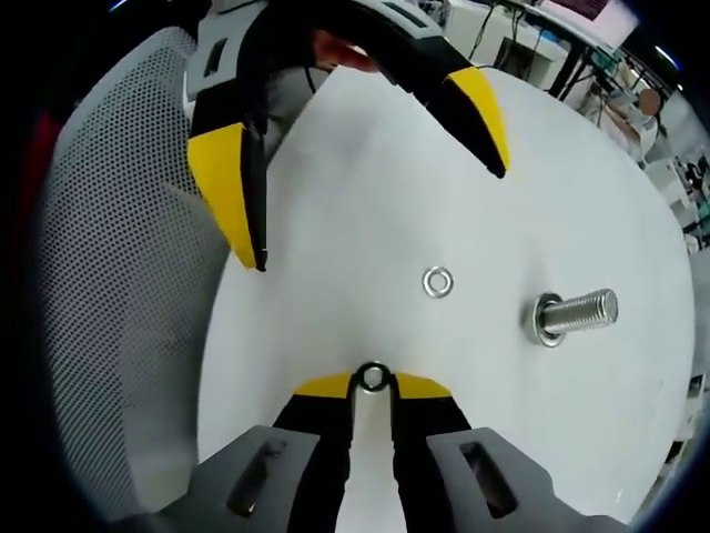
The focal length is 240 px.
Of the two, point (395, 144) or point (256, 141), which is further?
point (395, 144)

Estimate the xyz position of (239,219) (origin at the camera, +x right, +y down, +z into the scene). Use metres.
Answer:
(-0.042, -0.018, 0.071)

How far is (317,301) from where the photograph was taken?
13.9 cm

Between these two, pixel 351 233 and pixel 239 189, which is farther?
pixel 351 233

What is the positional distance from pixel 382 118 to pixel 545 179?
170 millimetres

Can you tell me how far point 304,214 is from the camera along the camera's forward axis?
156 millimetres

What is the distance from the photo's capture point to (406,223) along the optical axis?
0.152m

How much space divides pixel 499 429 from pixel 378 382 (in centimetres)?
9.4

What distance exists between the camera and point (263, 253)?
0.270 feet

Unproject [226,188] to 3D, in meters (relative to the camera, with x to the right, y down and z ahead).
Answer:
(-0.045, -0.028, 0.065)

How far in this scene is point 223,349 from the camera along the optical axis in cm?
13.1

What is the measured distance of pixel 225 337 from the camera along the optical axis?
133mm

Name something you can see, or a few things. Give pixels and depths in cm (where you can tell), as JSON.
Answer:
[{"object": "large bolt", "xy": [574, 312]}, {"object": "loose washer", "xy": [438, 283], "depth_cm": 14.1}]

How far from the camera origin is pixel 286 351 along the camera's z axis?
0.131 metres

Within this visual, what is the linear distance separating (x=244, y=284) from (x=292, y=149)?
119 mm

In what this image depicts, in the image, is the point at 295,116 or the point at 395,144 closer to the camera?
the point at 395,144

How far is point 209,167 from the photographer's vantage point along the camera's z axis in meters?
0.061

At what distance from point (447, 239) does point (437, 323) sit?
5.6 centimetres
